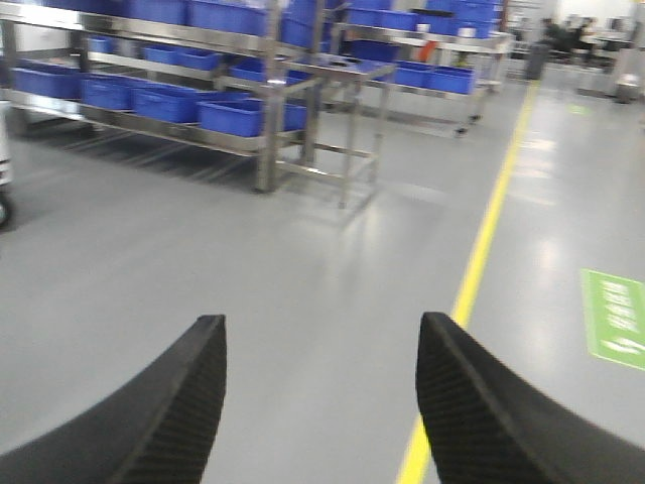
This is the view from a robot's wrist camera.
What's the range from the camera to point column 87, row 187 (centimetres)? 291.2 centimetres
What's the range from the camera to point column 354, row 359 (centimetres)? 172.7 centimetres
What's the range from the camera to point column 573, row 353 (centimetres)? 187.5 centimetres
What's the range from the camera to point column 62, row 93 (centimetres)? 337.8 centimetres
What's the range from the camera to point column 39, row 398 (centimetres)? 144.6 centimetres
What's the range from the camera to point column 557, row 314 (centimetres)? 211.0 centimetres
